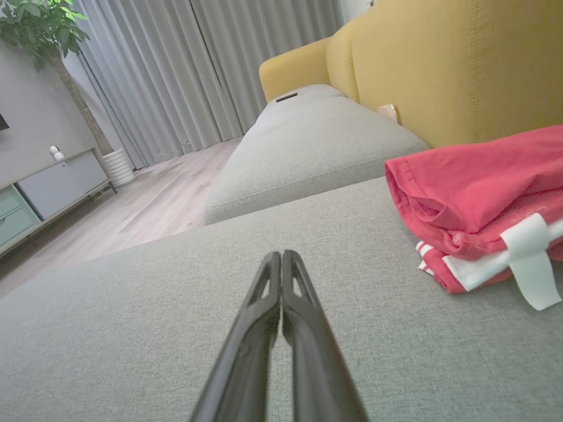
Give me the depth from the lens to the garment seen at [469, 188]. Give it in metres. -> It's 0.230 metres away.
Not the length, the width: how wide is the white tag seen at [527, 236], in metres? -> That'd be about 0.025 metres.
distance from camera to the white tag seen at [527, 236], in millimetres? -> Close to 177 millimetres.
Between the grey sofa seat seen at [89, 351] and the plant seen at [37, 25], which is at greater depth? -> It's the plant.
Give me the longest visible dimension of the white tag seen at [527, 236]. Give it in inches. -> It's 2.2 inches long.
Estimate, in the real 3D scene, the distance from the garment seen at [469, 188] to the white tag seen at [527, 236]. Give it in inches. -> Roughly 2.6 inches in a straight line.
